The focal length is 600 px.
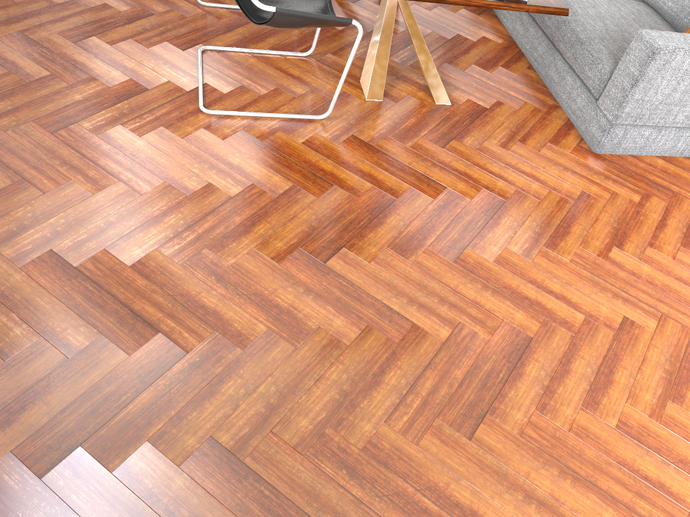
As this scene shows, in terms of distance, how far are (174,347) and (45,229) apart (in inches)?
29.9

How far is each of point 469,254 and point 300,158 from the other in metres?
0.94

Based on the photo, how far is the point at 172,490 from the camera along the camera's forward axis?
175cm

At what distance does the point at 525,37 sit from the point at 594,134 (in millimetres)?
1076

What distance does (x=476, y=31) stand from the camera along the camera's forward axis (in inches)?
165

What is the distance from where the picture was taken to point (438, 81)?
349cm

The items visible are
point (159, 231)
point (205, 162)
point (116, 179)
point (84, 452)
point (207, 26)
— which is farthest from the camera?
point (207, 26)

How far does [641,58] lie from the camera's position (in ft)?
9.86

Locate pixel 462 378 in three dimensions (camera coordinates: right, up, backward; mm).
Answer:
(431, -393, -2190)

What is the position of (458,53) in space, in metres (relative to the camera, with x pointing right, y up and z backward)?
(0.74, 1.43, -3.92)

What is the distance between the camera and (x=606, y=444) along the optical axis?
2.10 metres

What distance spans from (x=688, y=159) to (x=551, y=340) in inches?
74.5

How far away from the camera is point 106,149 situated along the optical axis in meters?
2.70

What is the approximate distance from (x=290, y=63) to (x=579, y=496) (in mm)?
2693

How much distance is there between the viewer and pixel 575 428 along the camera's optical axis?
213 centimetres

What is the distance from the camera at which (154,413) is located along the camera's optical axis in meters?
1.89

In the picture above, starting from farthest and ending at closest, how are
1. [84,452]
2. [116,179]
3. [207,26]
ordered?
[207,26] → [116,179] → [84,452]

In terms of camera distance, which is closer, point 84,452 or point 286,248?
point 84,452

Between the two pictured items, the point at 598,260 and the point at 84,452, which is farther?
the point at 598,260

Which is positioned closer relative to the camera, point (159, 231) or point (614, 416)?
point (614, 416)

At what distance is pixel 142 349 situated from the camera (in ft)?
6.70

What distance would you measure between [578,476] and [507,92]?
2.46 meters

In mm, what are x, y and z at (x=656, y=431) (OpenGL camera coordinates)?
(1136, -585, -2178)
